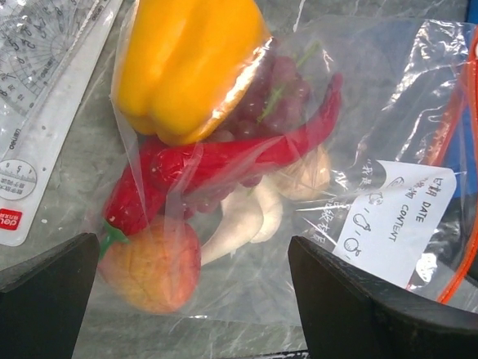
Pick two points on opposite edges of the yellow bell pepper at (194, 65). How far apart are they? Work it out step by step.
Real span ≈ 6.3 cm
Opposite edges: (126, 37), (247, 88)
Apparent span = √((247 − 126)² + (88 − 37)²) = 131 px
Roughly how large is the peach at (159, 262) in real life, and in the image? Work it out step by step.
Real span ≈ 5.8 cm
Opposite edges: (124, 298), (192, 230)
Apparent span = √((192 − 124)² + (298 − 230)²) = 96 px
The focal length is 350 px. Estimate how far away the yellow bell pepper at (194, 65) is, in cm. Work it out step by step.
Depth = focal length × real span ÷ apparent span = 350 × 6.3 ÷ 131 = 16.8 cm
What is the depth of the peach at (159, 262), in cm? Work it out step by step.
Depth = focal length × real span ÷ apparent span = 350 × 5.8 ÷ 96 = 21.1 cm
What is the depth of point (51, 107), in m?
0.207
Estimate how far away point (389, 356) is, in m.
0.068
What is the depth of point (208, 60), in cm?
16.2
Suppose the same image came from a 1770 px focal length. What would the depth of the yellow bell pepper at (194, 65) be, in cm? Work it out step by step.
Depth = focal length × real span ÷ apparent span = 1770 × 6.3 ÷ 131 = 85.1 cm
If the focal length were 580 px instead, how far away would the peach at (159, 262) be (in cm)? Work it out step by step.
Depth = focal length × real span ÷ apparent span = 580 × 5.8 ÷ 96 = 35.0 cm
